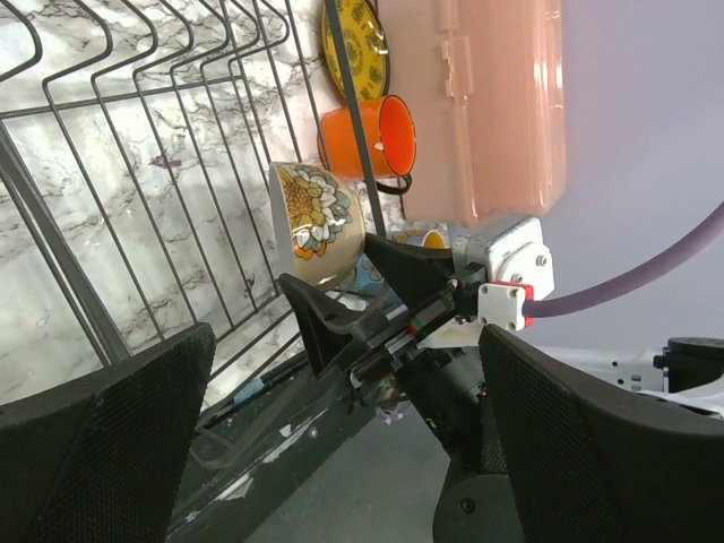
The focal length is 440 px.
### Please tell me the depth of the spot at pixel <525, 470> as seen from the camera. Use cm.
11.0 cm

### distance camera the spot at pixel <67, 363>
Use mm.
286 mm

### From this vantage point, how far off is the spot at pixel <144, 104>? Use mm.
326 mm

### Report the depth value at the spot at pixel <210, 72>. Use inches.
14.9 in

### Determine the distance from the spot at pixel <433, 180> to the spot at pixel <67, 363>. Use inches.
19.3 in

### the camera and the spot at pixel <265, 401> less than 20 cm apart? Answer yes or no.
no

